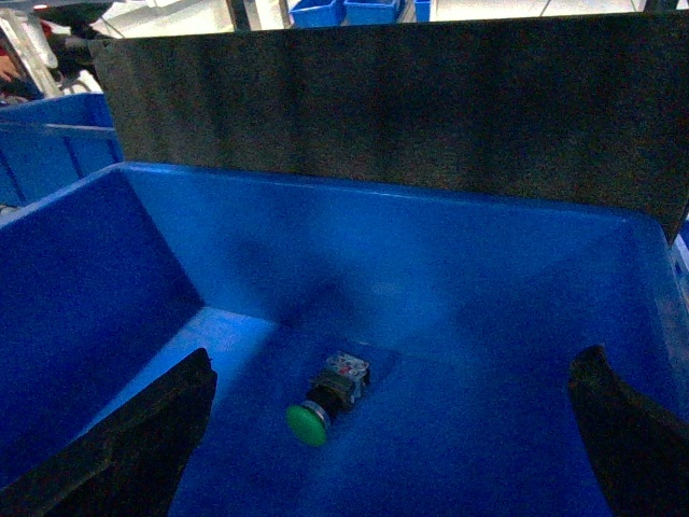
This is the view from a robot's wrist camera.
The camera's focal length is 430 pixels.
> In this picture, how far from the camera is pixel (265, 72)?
I'd estimate 32.9 centimetres.
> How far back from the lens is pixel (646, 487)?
About 7.6 centimetres from the camera.
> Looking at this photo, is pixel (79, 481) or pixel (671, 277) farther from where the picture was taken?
The farther one is pixel (671, 277).
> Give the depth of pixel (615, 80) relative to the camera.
Depth: 24.6 centimetres.
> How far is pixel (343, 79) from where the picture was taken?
Approximately 30.8 centimetres.
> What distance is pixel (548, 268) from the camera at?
Approximately 30.1 centimetres.
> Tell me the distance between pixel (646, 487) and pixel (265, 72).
Approximately 33.8 centimetres.
